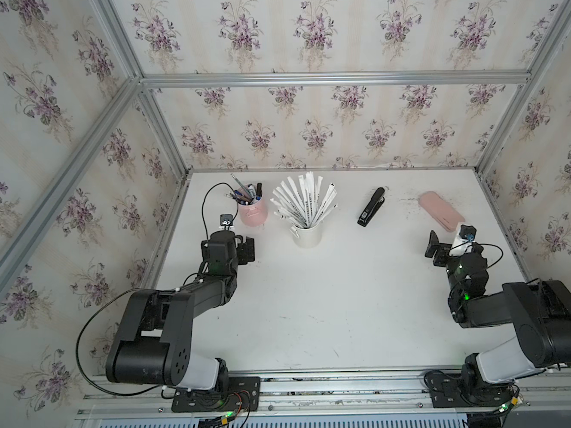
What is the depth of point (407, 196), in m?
1.154
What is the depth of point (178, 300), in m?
0.477
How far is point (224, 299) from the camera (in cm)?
67.7
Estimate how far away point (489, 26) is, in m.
0.886
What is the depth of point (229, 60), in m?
0.942
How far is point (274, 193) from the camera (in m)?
0.903
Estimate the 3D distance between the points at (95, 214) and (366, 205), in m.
0.783
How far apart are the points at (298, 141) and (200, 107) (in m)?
0.357
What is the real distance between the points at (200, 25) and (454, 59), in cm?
75.0
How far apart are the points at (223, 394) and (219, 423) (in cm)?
10.2
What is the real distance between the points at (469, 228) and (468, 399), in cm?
39.3
